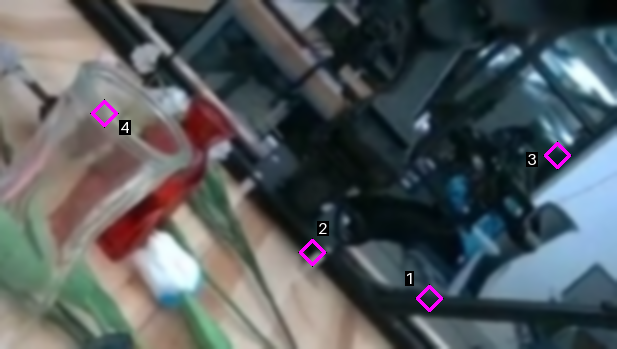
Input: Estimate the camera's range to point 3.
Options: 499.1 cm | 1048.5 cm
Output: 499.1 cm
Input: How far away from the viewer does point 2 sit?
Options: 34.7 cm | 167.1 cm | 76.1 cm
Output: 76.1 cm
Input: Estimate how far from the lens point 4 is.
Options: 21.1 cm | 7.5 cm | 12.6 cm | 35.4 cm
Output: 21.1 cm
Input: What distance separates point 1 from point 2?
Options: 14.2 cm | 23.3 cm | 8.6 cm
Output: 14.2 cm
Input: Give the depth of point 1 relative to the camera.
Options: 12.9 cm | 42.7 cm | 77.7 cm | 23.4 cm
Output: 77.7 cm
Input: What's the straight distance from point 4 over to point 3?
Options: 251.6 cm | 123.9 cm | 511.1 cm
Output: 511.1 cm
